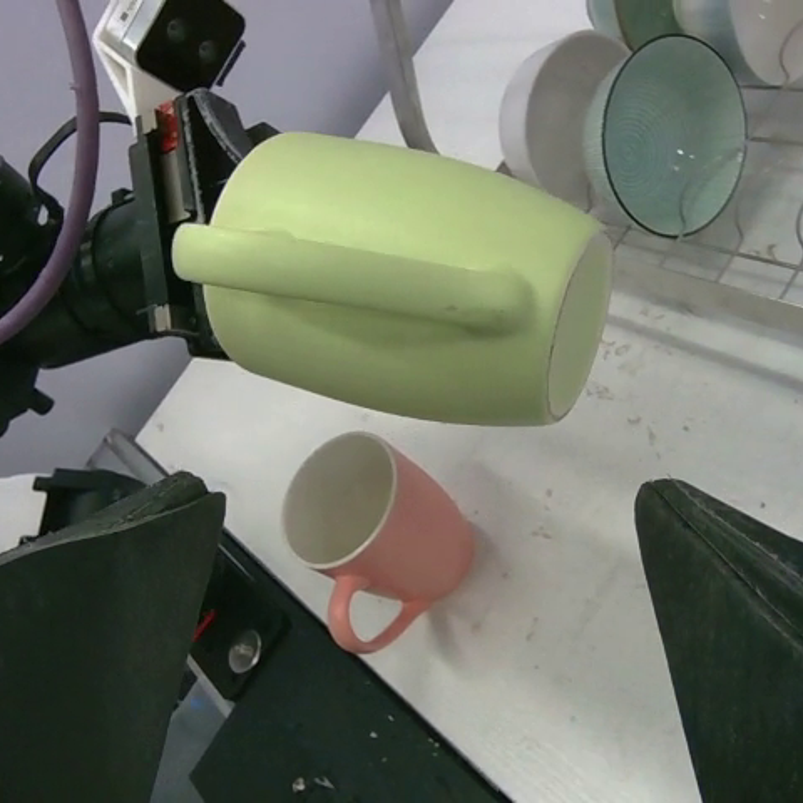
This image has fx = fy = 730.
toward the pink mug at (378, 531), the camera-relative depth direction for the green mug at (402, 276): farther
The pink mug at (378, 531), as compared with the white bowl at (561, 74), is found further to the left in the image.
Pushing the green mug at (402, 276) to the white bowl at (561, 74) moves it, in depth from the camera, farther
